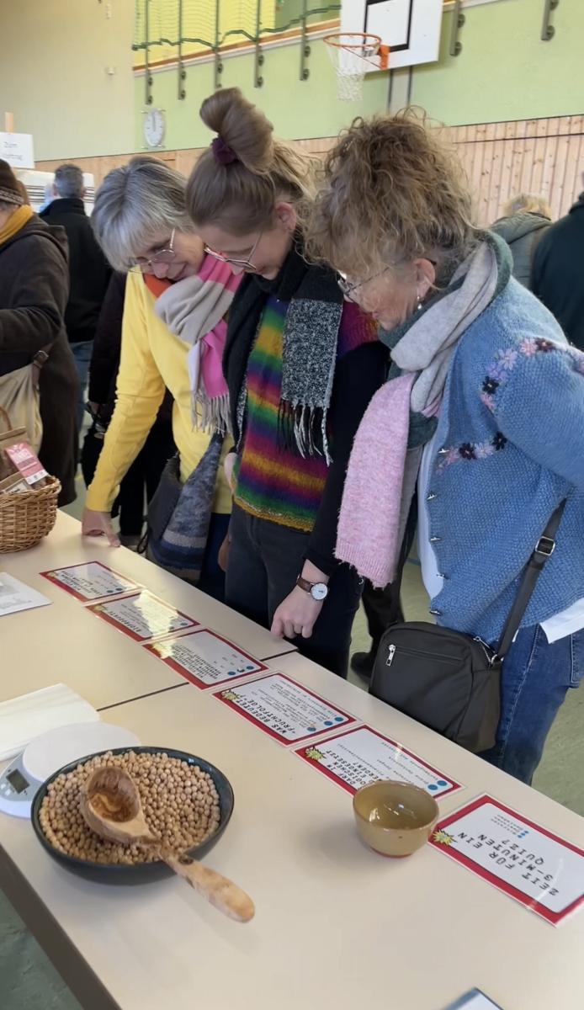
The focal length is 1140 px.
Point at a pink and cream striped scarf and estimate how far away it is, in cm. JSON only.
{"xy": [393, 414], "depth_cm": 185.1}
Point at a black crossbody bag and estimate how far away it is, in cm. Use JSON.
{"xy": [453, 665], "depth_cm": 184.8}
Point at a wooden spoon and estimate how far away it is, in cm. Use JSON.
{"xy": [132, 828], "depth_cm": 148.7}
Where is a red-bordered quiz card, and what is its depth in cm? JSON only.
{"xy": [373, 762], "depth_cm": 173.5}
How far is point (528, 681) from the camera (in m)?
1.918
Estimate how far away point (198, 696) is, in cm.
190.4
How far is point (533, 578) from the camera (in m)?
1.815
